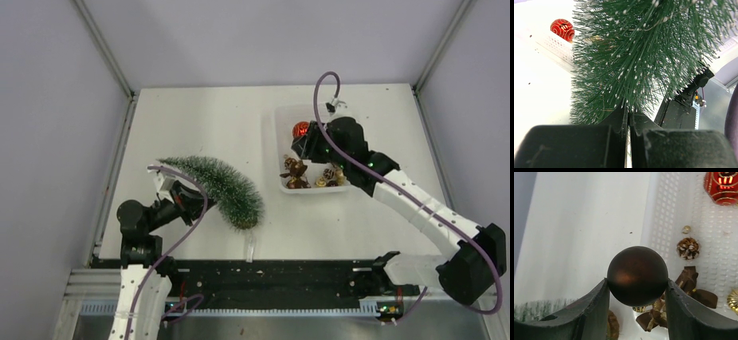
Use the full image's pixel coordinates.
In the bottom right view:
The gripper must shift which way to line up with the white perforated basket @ (666, 216), left or right? Right.
The gripper must shift which way to line up with the red swirled bauble @ (729, 179), left or right? Right.
How far does the white perforated basket @ (666, 216) lie from the point of view of this shot? Report lengths in centimetres. Roughly is fine. 31 cm.
How far must you still advance to be level with the red swirled bauble @ (729, 179)? Report lengths in centimetres. Roughly is fine. 18 cm.
